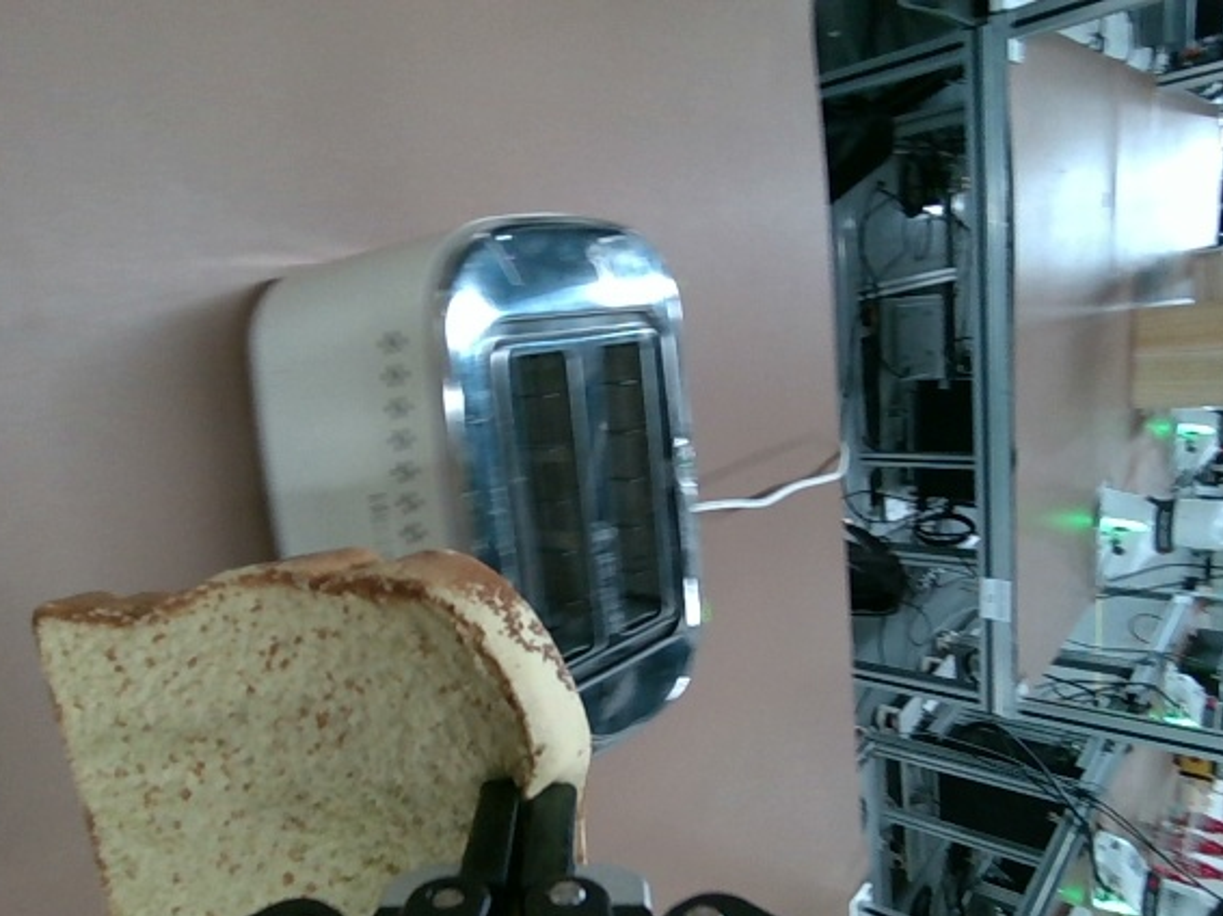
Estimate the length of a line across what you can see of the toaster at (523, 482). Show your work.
Physical size: about 22.2 cm
Opposite edges: (271, 508), (695, 466)
Size in pixels = sqrt((695 - 271)^2 + (508 - 466)^2) = 426 px
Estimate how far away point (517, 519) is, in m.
0.354
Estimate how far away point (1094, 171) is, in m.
1.702
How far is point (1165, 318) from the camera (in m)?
2.040
